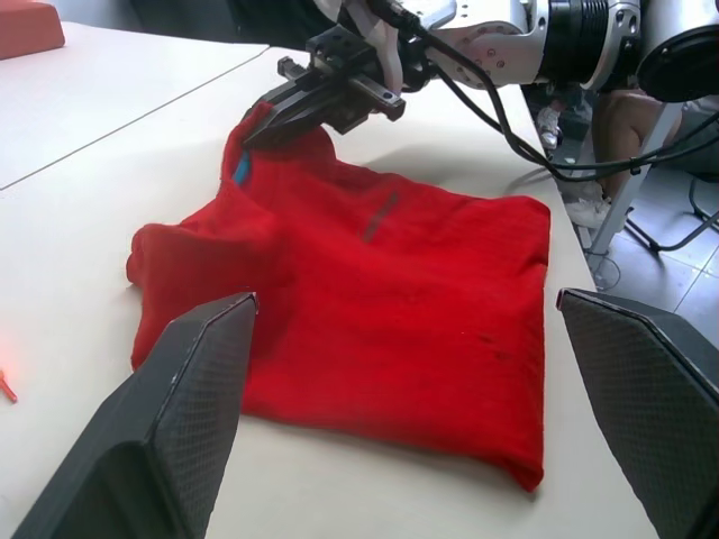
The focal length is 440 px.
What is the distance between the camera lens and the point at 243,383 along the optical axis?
0.089 meters

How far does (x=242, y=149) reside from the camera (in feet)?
0.885

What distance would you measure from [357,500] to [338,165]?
214 mm

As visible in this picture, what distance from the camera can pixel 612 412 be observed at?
80 mm

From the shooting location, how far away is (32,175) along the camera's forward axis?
316 mm

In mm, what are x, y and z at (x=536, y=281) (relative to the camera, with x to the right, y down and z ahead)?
(93, 7, 233)

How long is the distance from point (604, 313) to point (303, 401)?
11.8 centimetres

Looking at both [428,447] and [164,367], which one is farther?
[428,447]

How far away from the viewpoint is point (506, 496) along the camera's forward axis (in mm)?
151

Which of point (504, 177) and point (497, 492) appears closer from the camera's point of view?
point (497, 492)

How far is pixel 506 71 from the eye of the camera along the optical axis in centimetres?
30.9

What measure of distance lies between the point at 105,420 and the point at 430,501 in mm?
122

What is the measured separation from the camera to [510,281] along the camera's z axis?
0.233 meters

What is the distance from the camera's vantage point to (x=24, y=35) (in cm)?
55.6

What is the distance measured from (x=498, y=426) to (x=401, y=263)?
0.101m

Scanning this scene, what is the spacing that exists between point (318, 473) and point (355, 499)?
0.015 metres

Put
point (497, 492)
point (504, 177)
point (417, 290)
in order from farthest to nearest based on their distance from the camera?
point (504, 177) > point (417, 290) > point (497, 492)

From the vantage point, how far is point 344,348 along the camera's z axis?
0.189 meters

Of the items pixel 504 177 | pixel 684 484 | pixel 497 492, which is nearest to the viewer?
pixel 684 484

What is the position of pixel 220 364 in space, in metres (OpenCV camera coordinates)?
(-0.024, 0.017, 0.076)

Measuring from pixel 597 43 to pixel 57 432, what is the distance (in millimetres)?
366

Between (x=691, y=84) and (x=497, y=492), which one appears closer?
(x=497, y=492)

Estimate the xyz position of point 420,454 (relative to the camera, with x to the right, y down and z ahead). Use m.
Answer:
(0.022, 0.068, 0.161)
